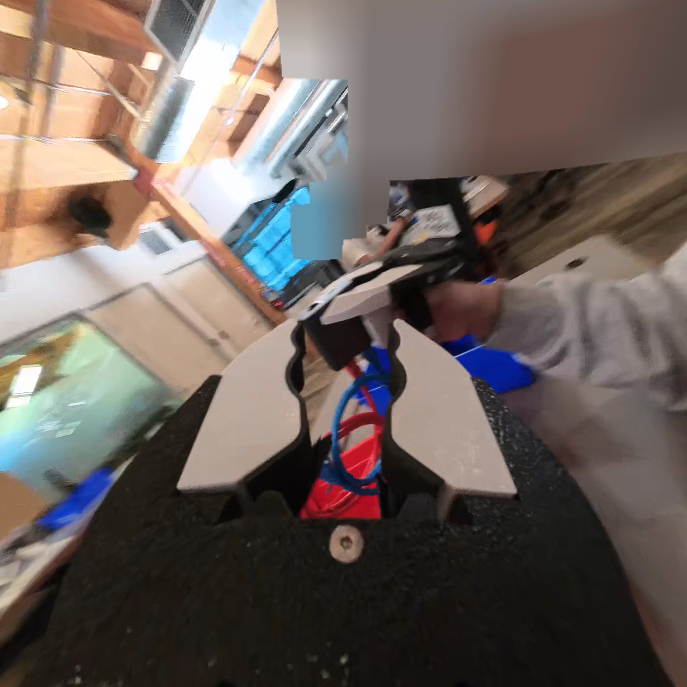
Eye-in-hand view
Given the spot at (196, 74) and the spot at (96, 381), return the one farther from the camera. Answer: the spot at (96, 381)
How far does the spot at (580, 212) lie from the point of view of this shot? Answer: 7.5 ft
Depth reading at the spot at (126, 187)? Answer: 11.3 ft
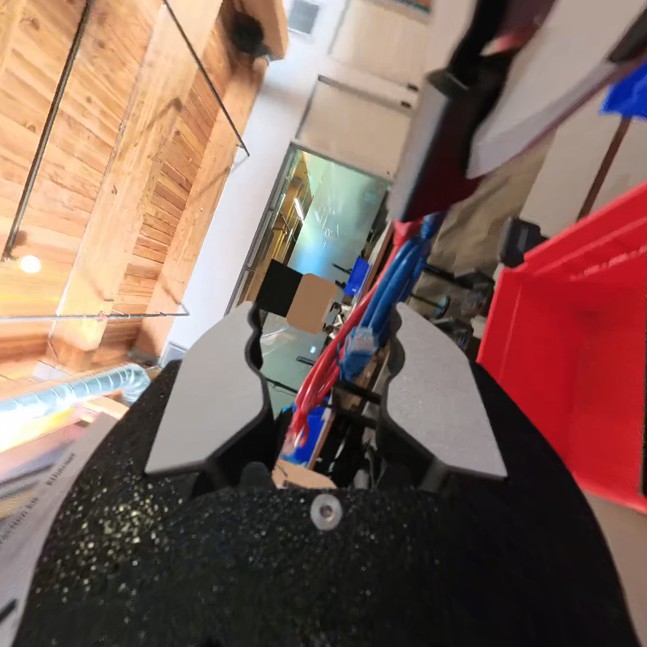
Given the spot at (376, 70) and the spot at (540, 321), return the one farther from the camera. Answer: the spot at (376, 70)
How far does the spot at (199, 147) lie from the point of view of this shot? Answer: 11.8 ft
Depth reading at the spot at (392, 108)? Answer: 12.4 ft
